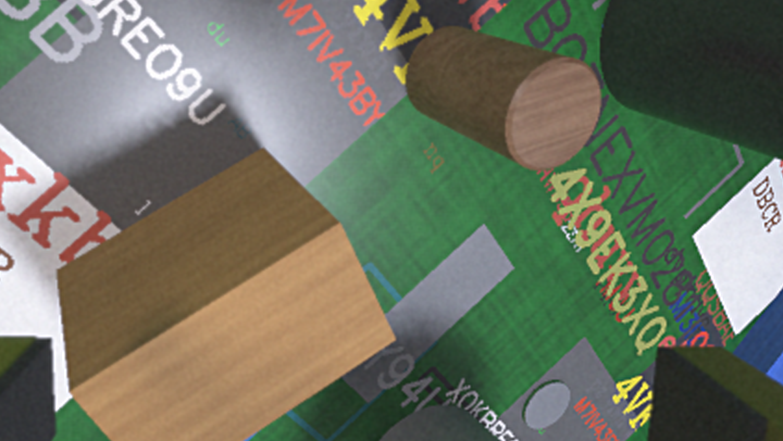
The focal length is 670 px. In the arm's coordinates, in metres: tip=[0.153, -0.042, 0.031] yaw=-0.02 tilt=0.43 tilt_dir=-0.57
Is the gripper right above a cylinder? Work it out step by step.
Cylinder: pixel (506, 95)
Where the gripper would land: (199, 167)
Error right in the picture ≈ 0.067 m
Error up in the picture ≈ 0.028 m
Picture right, in the arm's axes = (cos(yaw), sin(yaw)) = (cos(-0.02), sin(-0.02)) = (1.000, -0.020)
Picture up, in the arm's axes = (-sin(yaw), cos(yaw)) = (0.020, 1.000)
Move = error right × picture right + error up × picture up = 0.067 × (1.000, -0.020) + 0.028 × (0.020, 1.000) = (0.068, 0.027) m
Target = tip + move = (0.153, -0.042) + (0.068, 0.027) = (0.221, -0.015) m
Distance to move = √(0.068² + 0.027²) = 0.073 m
Lined up (within 0.02 m)? 0.073 ≥ 0.02, so no
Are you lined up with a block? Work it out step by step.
Block: pixel (213, 319)
Where the gripper would land: (199, 167)
Error right in the picture ≈ -0.011 m, ignoring height (the point only appears right of the landing spot because of the viewpoint)
Error up in the picture ≈ -0.015 m
Picture right, in the arm's axes = (cos(yaw), sin(yaw)) = (cos(-0.02), sin(-0.02)) = (1.000, -0.020)
Picture up, in the arm's axes = (-sin(yaw), cos(yaw)) = (0.020, 1.000)
Move = error right × picture right + error up × picture up = -0.011 × (1.000, -0.020) + (-0.015) × (0.020, 1.000) = (-0.011, -0.015) m
Target = tip + move = (0.153, -0.042) + (-0.011, -0.015) = (0.142, -0.057) m
Distance to move = √((-0.011)² + (-0.015)²) = 0.019 m
Lined up (within 0.02 m)? 0.019 < 0.02, so yes
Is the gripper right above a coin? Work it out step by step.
Coin: pixel (546, 404)
Where the gripper would land: (199, 167)
Error right in the picture ≈ 0.149 m
Error up in the picture ≈ -0.129 m
Picture right, in the arm's axes = (cos(yaw), sin(yaw)) = (cos(-0.02), sin(-0.02)) = (1.000, -0.020)
Picture up, in the arm's axes = (-sin(yaw), cos(yaw)) = (0.020, 1.000)
Move = error right × picture right + error up × picture up = 0.149 × (1.000, -0.020) + (-0.129) × (0.020, 1.000) = (0.146, -0.132) m
Target = tip + move = (0.153, -0.042) + (0.146, -0.132) = (0.299, -0.174) m
Distance to move = √(0.146² + (-0.132)²) = 0.197 m
Lined up (within 0.02 m)? 0.197 ≥ 0.02, so no
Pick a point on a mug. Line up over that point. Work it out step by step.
Mug: pixel (767, 19)
Where the gripper would land: (199, 167)
Error right in the picture ≈ 0.145 m
Error up in the picture ≈ 0.045 m
Picture right, in the arm's axes = (cos(yaw), sin(yaw)) = (cos(-0.02), sin(-0.02)) = (1.000, -0.020)
Picture up, in the arm's axes = (-sin(yaw), cos(yaw)) = (0.020, 1.000)
Move = error right × picture right + error up × picture up = 0.145 × (1.000, -0.020) + 0.045 × (0.020, 1.000) = (0.146, 0.042) m
Target = tip + move = (0.153, -0.042) + (0.146, 0.042) = (0.299, 0.000) m
Distance to move = √(0.146² + 0.042²) = 0.152 m
Lined up before the move (within 0.02 m)? 0.152 ≥ 0.02, so no
